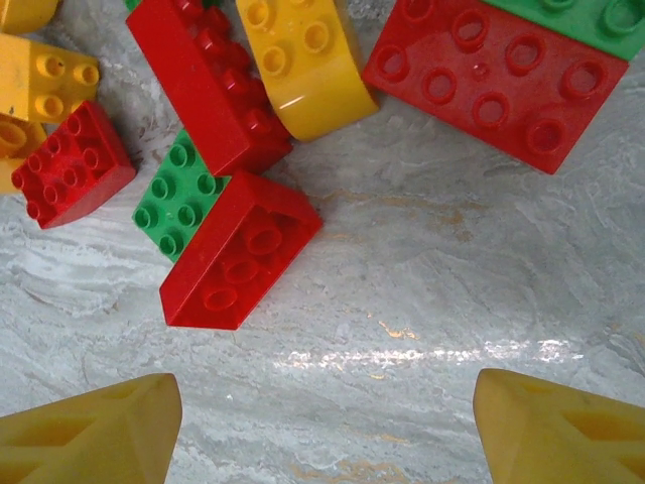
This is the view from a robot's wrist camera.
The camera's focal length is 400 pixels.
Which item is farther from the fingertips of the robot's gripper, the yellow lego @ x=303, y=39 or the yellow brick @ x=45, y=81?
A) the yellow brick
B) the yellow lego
A
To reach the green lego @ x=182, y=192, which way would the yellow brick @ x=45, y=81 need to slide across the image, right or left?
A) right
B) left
A
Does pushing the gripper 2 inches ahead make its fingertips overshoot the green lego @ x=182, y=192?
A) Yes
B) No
B
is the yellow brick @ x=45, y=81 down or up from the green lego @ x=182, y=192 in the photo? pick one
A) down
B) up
B
